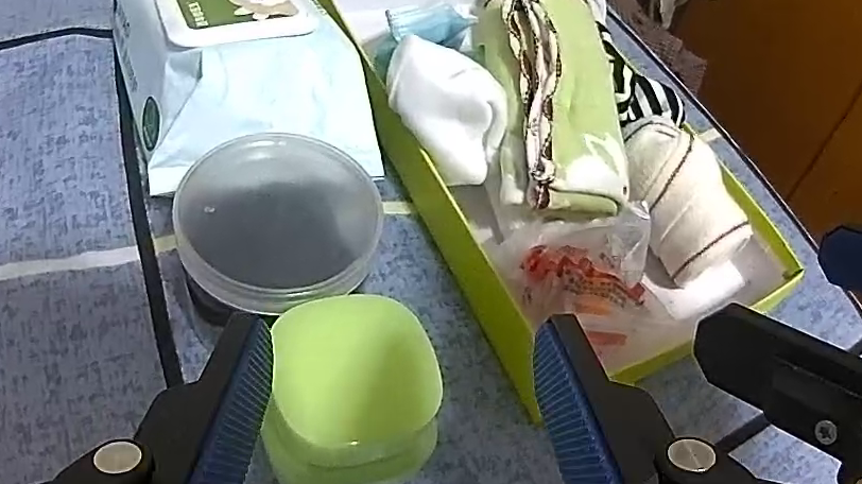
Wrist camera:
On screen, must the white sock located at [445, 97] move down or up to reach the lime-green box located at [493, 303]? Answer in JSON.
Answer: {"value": "down"}
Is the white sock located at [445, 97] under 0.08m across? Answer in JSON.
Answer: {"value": true}
